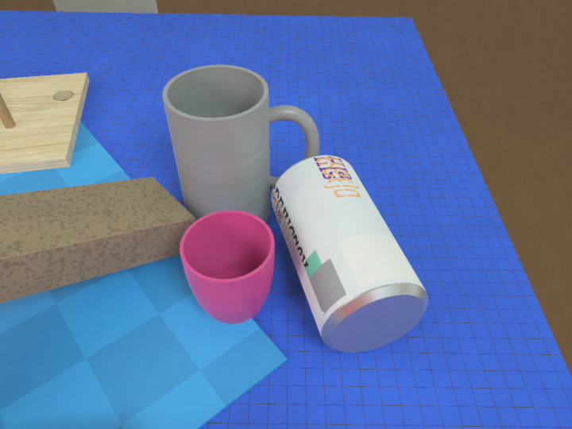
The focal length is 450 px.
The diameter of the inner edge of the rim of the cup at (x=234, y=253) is 5 cm.
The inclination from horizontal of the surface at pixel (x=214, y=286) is 90°.
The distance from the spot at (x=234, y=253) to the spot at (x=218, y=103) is 11 cm.
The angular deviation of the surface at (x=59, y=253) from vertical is 0°.
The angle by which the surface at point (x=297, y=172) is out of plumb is 60°.
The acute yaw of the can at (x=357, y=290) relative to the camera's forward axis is 17°.
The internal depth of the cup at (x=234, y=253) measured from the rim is 5 cm.
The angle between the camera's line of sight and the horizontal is 46°.
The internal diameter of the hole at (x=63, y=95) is 2 cm.
